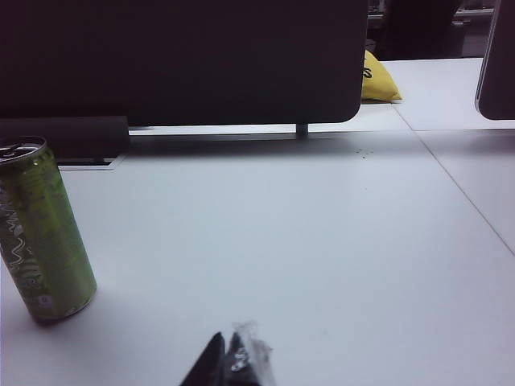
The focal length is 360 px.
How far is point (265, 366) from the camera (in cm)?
26.3
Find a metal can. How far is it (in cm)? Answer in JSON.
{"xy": [42, 247], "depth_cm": 28.1}
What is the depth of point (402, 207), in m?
0.444
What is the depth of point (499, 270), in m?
0.341
